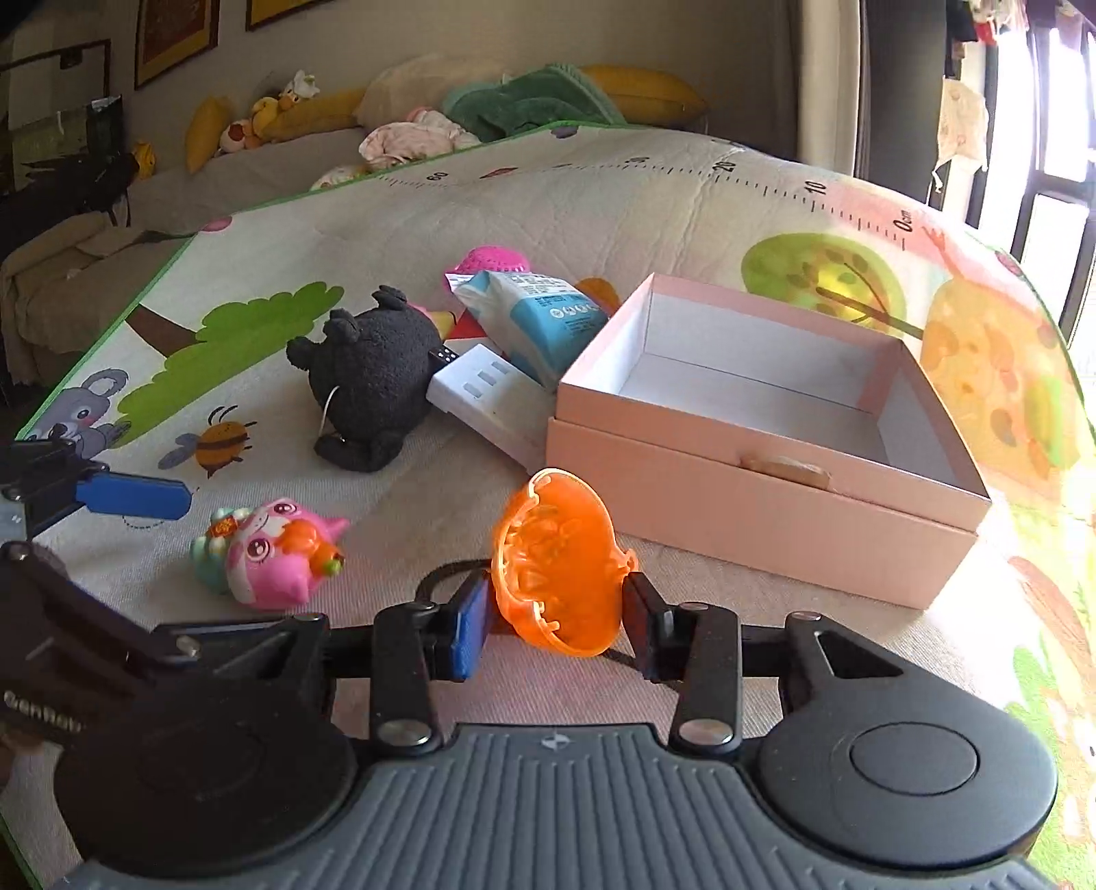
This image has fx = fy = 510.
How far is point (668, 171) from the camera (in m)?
0.462
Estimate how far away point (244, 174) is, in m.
1.208
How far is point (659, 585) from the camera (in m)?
0.211
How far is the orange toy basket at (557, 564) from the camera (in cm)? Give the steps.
Real size: about 4.5 cm
Edge pixels: (538, 648), (584, 482)
Apparent size = sqrt((584 - 538)^2 + (648 - 482)^2) = 172 px
Distance = focal length * real size / apparent size = 510 * 4.5 / 172 = 13.3 cm
